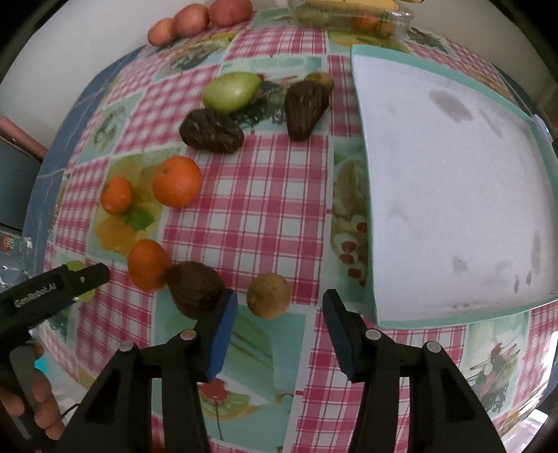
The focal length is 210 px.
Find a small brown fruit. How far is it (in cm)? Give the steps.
Pixel: (268, 298)
Opposite edges: (265, 319), (273, 273)
Apparent size = √((273 − 265)² + (319 − 273)²) = 47 px
Real size ≈ 2.7 cm
Distance from the camera = focal length × real size / apparent size = 210 × 2.7 / 47 = 12.1 cm
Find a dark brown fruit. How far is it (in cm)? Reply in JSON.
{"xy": [206, 129], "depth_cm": 13.9}
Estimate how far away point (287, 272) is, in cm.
13.5
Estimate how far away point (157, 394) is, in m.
0.122
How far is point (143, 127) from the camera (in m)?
0.188
